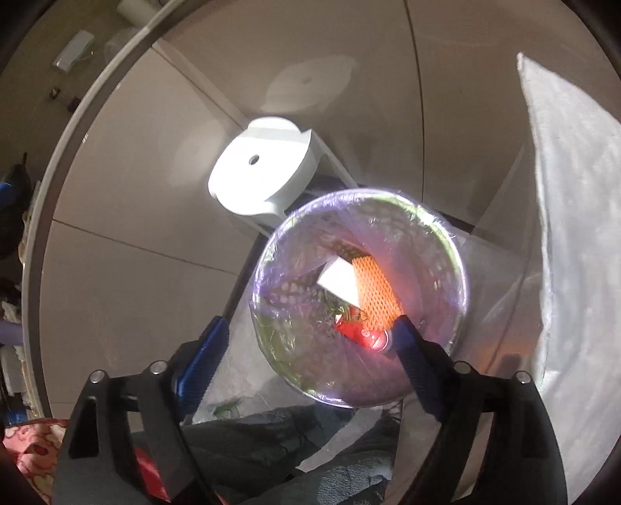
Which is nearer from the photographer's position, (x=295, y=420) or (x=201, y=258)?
(x=295, y=420)

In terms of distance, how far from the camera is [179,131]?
0.49 m

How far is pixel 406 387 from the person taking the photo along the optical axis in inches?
8.72

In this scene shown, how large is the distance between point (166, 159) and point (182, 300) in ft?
1.50

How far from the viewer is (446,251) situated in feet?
0.78

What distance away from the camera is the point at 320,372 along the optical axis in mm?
286

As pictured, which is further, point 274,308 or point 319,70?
point 319,70

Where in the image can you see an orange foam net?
[379,288]

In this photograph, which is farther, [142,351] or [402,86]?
[142,351]

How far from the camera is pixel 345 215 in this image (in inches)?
12.03

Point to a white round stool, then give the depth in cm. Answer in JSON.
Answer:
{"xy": [260, 175], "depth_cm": 53.3}

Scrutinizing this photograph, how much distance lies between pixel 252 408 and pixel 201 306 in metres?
0.51

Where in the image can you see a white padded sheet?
[563, 233]

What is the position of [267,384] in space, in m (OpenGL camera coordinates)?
(-0.177, -0.534, -0.874)

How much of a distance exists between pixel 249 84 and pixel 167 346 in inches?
34.13

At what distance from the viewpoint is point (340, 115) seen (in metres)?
0.47

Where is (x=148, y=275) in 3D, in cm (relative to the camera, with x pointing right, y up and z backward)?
(-46.5, -5.9, -57.4)

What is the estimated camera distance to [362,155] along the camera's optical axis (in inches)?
23.59

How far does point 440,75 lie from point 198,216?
2.268 ft

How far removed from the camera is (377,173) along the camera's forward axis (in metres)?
0.66

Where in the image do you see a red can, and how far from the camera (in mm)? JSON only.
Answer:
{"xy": [359, 334], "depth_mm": 401}
